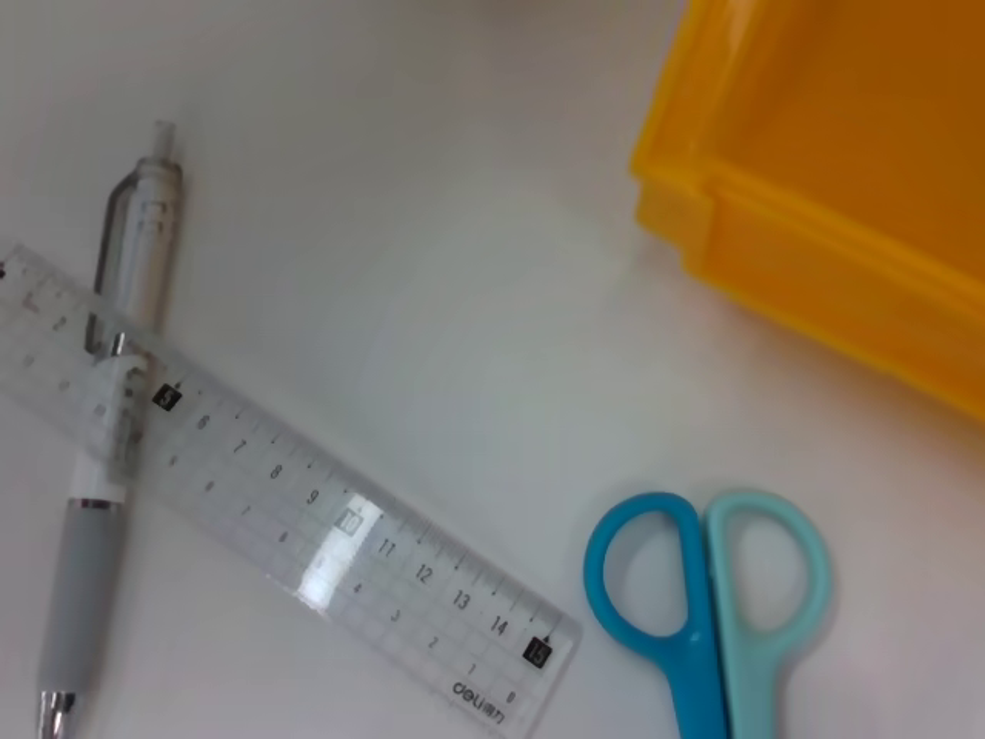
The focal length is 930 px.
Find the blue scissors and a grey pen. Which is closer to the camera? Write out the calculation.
Blue scissors: pixel (716, 701), depth: about 19.6 cm
Grey pen: pixel (142, 208), depth: about 22.5 cm
Compare the depths: 19.6 < 22.5
Closer to the camera: blue scissors
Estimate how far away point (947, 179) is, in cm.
23.0
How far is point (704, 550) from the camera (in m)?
0.209
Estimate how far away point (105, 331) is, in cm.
21.7
